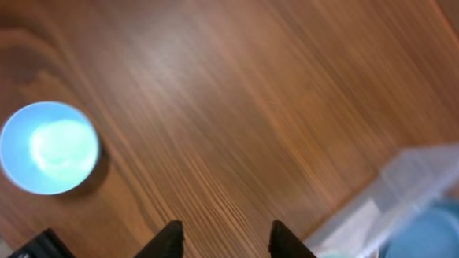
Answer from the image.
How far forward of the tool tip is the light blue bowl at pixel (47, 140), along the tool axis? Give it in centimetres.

25.8 centimetres.

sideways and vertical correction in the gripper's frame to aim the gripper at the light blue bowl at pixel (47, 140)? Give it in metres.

Go 0.261 metres left and 0.086 metres down.

